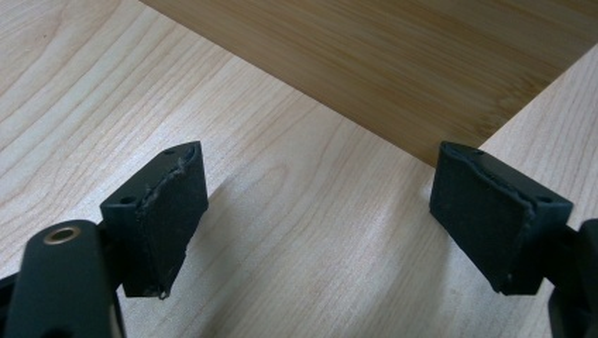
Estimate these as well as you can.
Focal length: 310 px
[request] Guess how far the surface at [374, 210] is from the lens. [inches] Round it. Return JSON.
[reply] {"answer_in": 4}
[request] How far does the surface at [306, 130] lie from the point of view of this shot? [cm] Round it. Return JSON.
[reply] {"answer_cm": 11}
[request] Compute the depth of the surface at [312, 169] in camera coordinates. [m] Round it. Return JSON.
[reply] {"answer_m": 0.11}
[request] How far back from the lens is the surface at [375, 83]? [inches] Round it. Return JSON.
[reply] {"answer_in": 4}
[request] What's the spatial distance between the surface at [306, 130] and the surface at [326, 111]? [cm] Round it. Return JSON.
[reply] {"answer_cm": 1}
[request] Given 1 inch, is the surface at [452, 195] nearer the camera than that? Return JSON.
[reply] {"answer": false}
